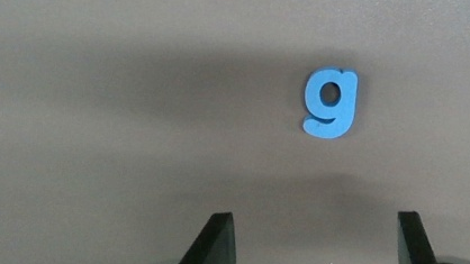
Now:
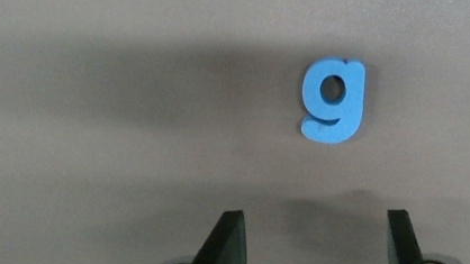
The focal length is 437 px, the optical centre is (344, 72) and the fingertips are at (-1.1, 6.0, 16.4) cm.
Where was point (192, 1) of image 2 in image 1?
[216, 17]
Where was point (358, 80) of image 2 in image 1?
[351, 86]
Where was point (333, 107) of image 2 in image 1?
[330, 108]
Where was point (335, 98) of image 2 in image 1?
[332, 101]
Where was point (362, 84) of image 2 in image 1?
[355, 90]
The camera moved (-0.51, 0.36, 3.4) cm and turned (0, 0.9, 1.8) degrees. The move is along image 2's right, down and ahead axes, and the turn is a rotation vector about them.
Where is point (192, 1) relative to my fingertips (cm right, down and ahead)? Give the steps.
In image 1: (216, 17)
Lens distortion: small
Without the rotation = (216, 17) rotated by (0, -0.9, -1.8) degrees = (207, 21)
Disparity in y = 21 - 1 = 20 px
Pixels from centre = 21 - 72 = -51 px
Depth = (focal length * move down - pixels from centre * move ahead) / disparity = (437 * 0.36 - (-51) * 3.4) / 20 = (157.32 - (-173.4)) / 20 = 330.72 / 20 = 16.5 cm
Right of the camera = (x - centre x) * depth / focal length = (192 - 344) * 16.5 / 437 = -5.7 cm
Down from the camera = (y - centre y) * depth / focal length = (1 - 72) * 16.5 / 437 = -2.7 cm
Offset = (right, down, depth) - fingertips = (-5.7, -2.7, 16.5) - (-1.1, 6.0, 16.4) = (-4.6, -8.7, 0.1) cm
Between the fingers? no
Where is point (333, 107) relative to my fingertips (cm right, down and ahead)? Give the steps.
In image 1: (330, 108)
Lens distortion: small
Without the rotation = (330, 108) rotated by (0, -0.9, -1.8) degrees = (324, 109)
Disparity in x = 324 - 333 = -9 px, too small to triangulate
Estimated depth: about 16.4 cm
Right of the camera = (x - centre x) * depth / focal length = (333 - 344) * 16.4 / 437 = -0.4 cm
Down from the camera = (y - centre y) * depth / focal length = (107 - 72) * 16.4 / 437 = 1.3 cm
Offset = (right, down, depth) - fingertips = (-0.4, 1.3, 16.4) - (-1.1, 6.0, 16.4) = (0.7, -4.7, 0.0) cm
Between the fingers? no
